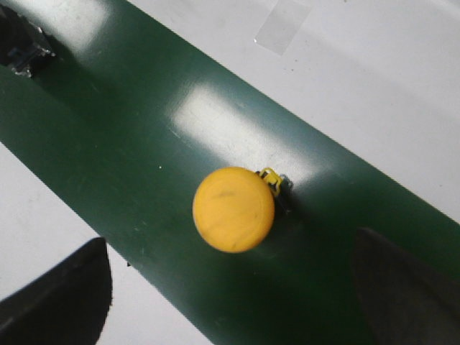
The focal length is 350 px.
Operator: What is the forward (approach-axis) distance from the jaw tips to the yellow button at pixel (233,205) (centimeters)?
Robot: 4.1
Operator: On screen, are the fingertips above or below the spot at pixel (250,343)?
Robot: above
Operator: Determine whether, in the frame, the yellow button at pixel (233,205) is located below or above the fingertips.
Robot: above
